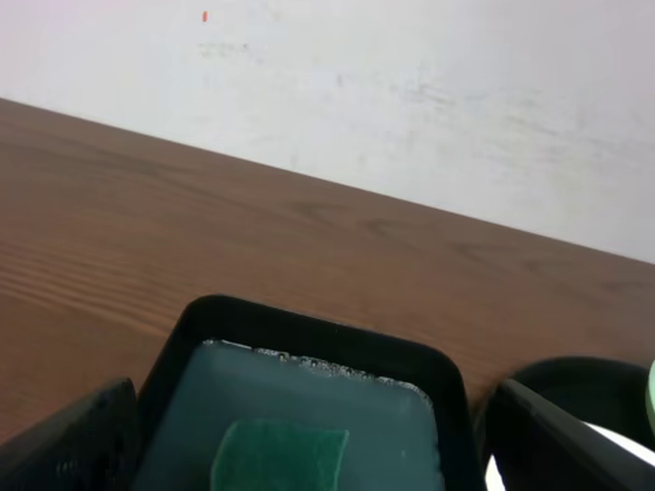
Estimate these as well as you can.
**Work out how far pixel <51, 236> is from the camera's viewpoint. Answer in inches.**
14.7 in

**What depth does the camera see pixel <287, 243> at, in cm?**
45.5 cm

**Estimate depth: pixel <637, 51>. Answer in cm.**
50.4 cm

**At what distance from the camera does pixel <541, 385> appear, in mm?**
350 mm

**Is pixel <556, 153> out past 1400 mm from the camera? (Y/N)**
N

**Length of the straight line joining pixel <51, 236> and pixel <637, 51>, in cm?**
63.7 cm

